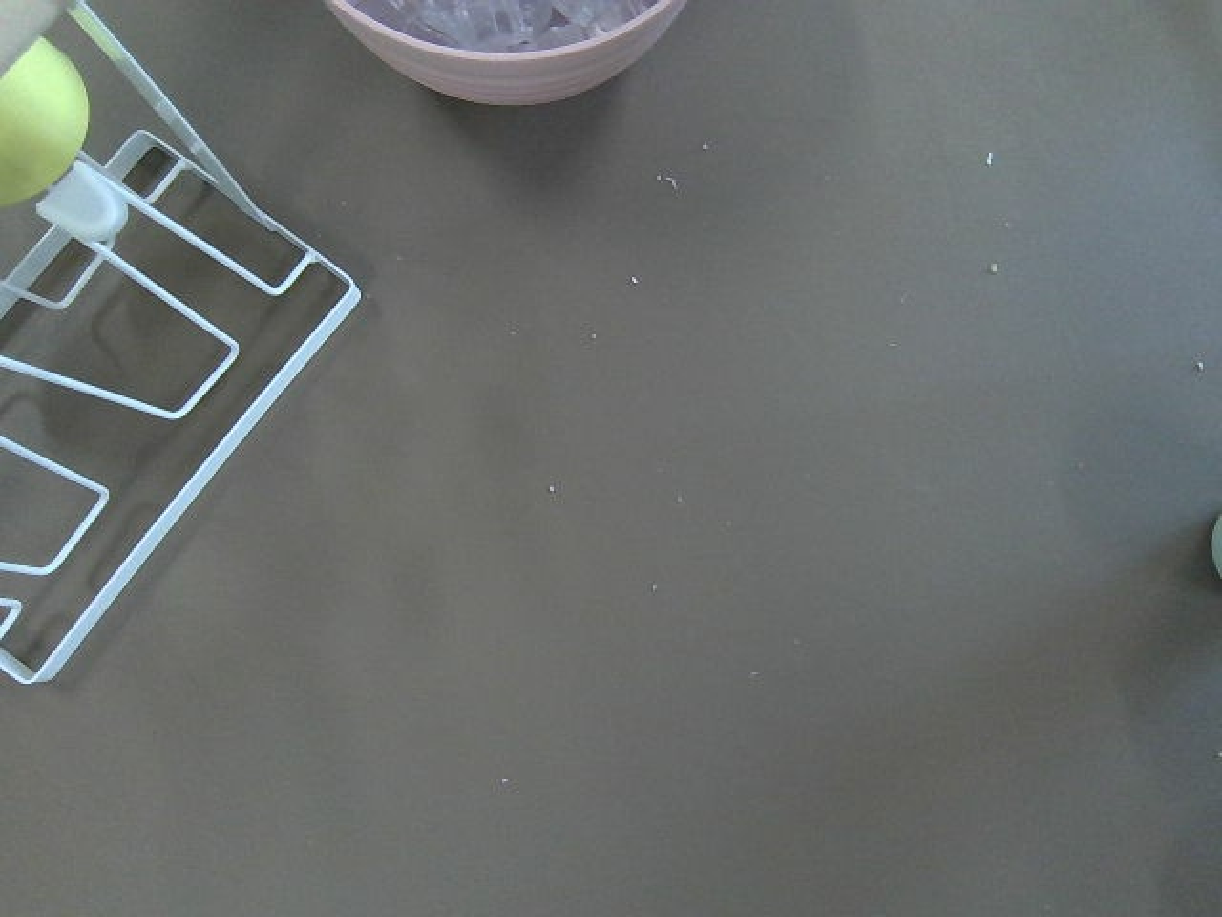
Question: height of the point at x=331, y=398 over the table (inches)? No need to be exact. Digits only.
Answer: 0

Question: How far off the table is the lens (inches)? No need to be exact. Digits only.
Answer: 16

